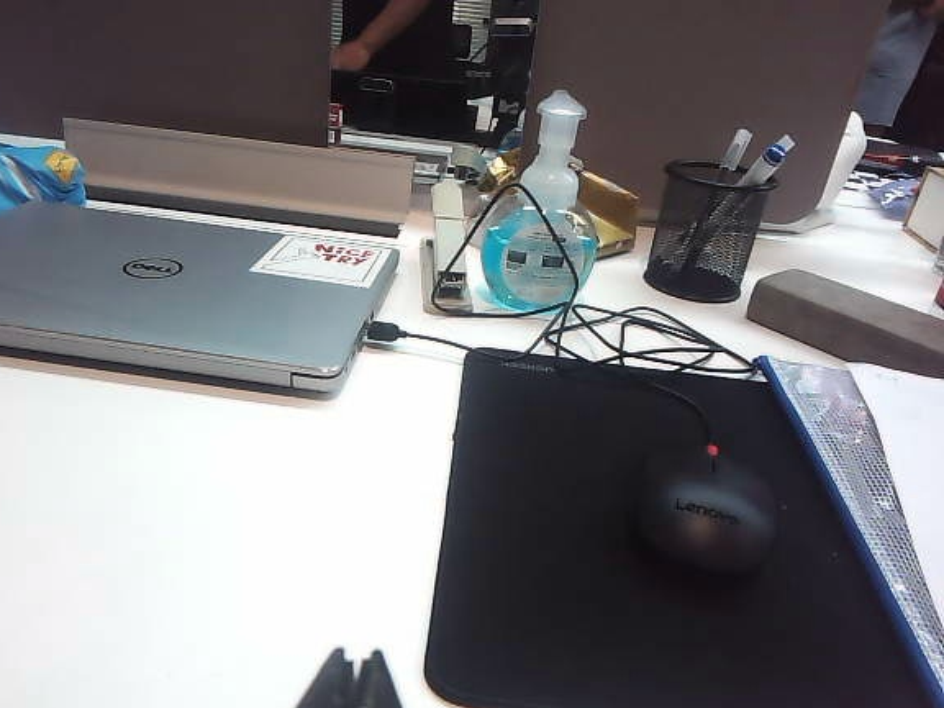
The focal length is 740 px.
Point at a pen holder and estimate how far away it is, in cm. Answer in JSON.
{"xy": [708, 220], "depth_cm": 62.5}
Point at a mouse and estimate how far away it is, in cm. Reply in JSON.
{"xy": [705, 508], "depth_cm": 33.3}
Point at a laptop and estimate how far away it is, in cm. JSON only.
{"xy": [261, 307], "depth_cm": 49.8}
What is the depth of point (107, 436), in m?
0.391
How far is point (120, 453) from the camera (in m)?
0.380
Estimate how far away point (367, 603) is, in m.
0.306
